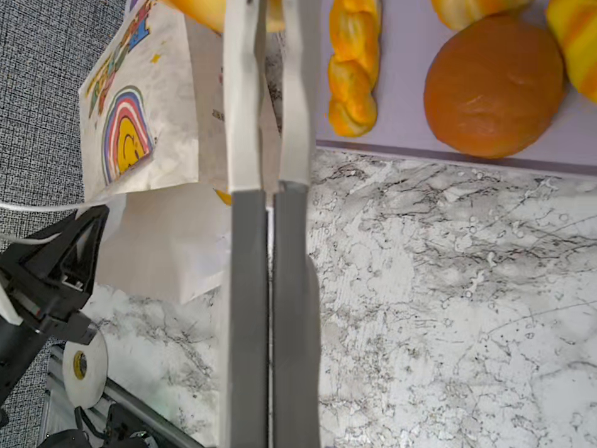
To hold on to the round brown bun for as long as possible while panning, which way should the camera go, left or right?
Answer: Right
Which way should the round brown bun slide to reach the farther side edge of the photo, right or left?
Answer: Left
